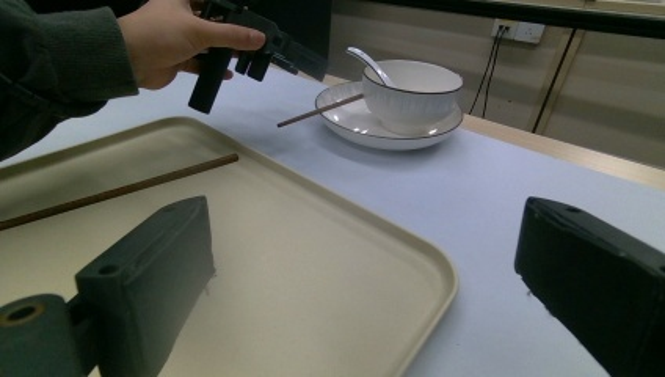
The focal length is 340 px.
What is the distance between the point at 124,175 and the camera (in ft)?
1.077

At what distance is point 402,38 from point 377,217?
1524 mm

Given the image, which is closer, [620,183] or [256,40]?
[256,40]

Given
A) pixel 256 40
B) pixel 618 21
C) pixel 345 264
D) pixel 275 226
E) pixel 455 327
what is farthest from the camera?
pixel 618 21

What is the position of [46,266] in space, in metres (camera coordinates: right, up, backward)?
(-0.201, -0.055, -0.238)

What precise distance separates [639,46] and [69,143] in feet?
5.228

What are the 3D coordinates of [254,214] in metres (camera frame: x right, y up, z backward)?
(-0.065, -0.022, -0.288)

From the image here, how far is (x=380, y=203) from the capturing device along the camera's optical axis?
0.313 meters

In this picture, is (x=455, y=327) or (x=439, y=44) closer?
(x=455, y=327)

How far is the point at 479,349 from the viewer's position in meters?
0.202

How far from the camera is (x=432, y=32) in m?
1.493

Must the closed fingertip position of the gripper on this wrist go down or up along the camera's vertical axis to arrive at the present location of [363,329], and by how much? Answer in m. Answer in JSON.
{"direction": "down", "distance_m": 0.079}

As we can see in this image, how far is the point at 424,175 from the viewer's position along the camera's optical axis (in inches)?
13.88

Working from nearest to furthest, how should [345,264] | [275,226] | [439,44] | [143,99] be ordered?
[345,264] → [275,226] → [143,99] → [439,44]

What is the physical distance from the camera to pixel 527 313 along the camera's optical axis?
0.223 m

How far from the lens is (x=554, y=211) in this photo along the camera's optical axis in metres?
0.082

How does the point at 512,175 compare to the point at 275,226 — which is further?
the point at 512,175

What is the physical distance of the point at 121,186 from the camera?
0.314 m

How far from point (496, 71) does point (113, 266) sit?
1628mm

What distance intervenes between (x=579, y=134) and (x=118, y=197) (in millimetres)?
1605

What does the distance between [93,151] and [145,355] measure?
375mm

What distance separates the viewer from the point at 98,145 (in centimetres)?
36.3

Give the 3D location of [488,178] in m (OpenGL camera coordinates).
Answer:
(0.162, 0.010, -0.353)

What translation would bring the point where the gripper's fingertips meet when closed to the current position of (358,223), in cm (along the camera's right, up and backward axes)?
(1.3, -2.3, -16.8)

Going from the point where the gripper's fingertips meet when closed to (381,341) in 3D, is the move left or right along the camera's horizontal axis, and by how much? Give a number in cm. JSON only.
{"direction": "right", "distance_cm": 2.1}

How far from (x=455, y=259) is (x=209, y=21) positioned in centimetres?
30.6

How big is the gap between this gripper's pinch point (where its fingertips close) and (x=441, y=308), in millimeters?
131
